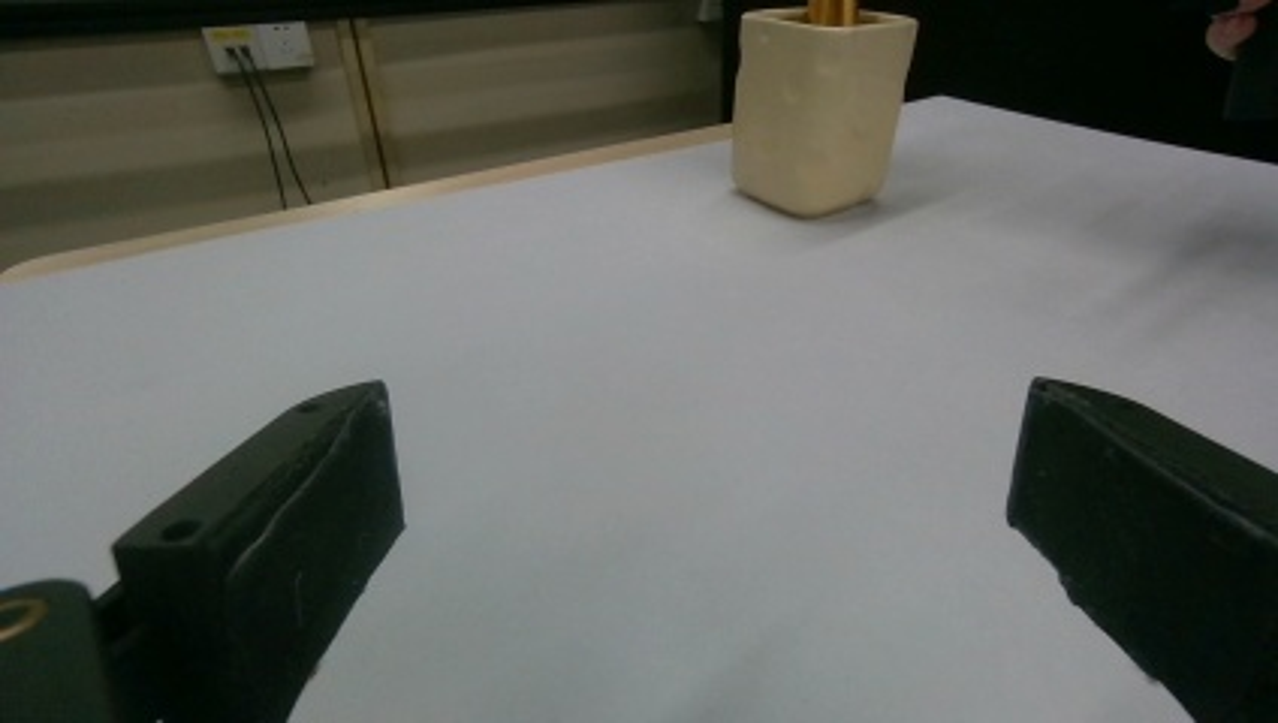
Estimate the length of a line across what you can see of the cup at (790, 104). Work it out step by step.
Actual size ≈ 9.7 cm
Edge pixels: (733, 100), (895, 114)
Size in the image = √((895 - 733)² + (114 - 100)²) = 163 px
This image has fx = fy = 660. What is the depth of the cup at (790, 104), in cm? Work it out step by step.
Depth = focal length · actual size / size in the image = 660 · 9.7 / 163 = 39.3 cm
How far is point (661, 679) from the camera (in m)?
0.165
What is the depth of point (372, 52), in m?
1.348
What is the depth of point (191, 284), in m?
0.337
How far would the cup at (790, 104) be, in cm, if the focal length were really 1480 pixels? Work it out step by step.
Depth = focal length · actual size / size in the image = 1480 · 9.7 / 163 = 88.1 cm
